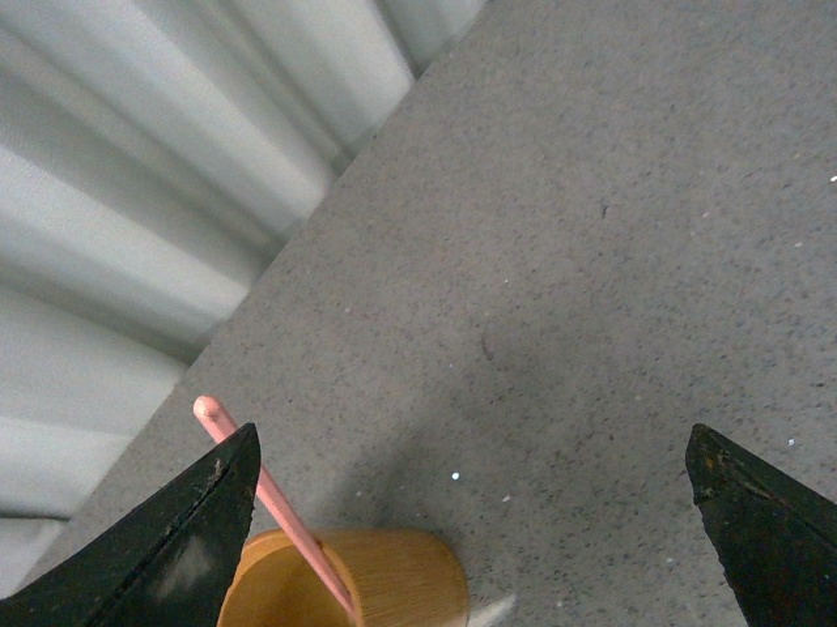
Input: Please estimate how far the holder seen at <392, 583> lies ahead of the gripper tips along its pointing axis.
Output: 0.066 m
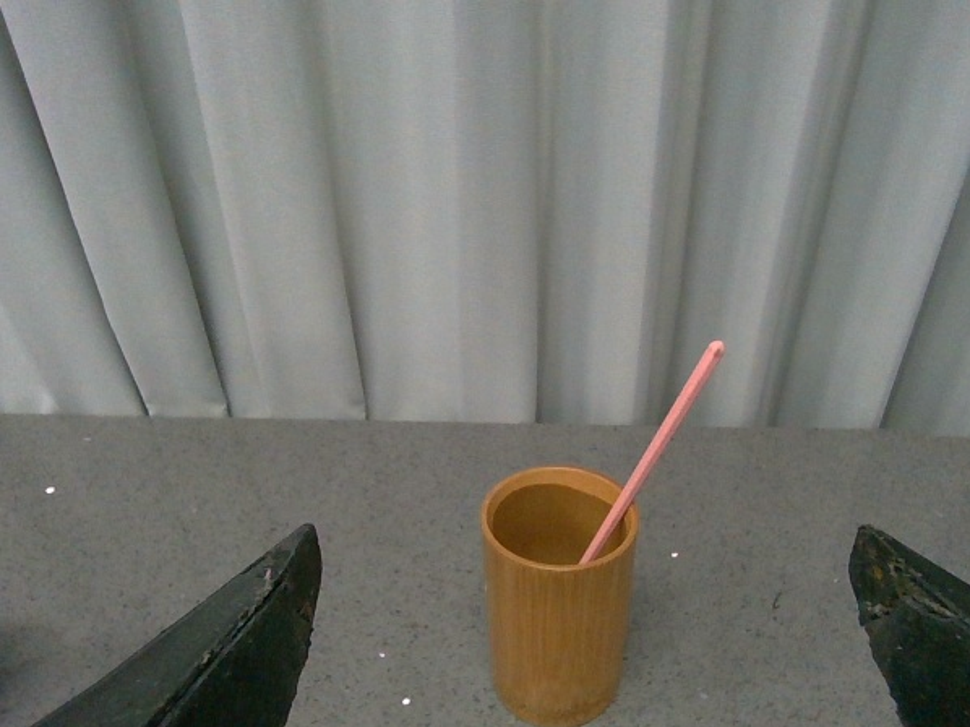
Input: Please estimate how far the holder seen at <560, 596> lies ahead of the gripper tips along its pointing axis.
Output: 0.148 m
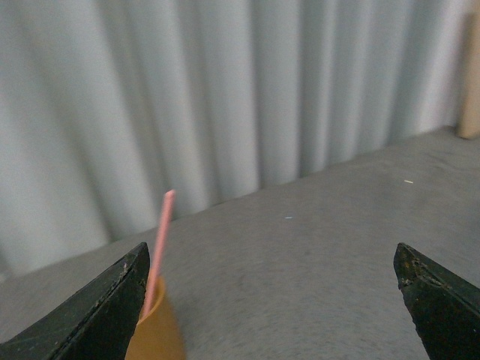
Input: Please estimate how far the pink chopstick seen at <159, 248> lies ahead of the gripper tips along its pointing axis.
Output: 0.152 m
